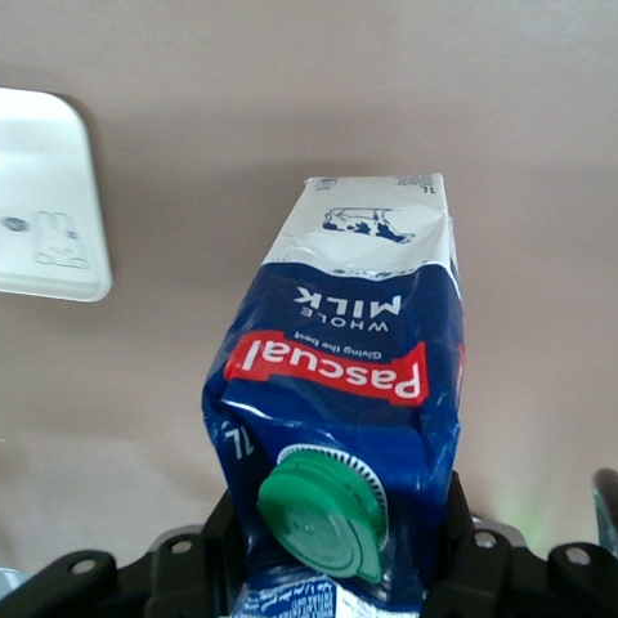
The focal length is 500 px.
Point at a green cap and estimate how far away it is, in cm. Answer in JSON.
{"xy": [325, 509], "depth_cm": 10.9}
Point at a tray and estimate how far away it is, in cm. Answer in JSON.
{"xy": [28, 193], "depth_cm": 51.4}
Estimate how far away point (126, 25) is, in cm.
43.7
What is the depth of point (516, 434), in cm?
60.5
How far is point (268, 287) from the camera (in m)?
0.167
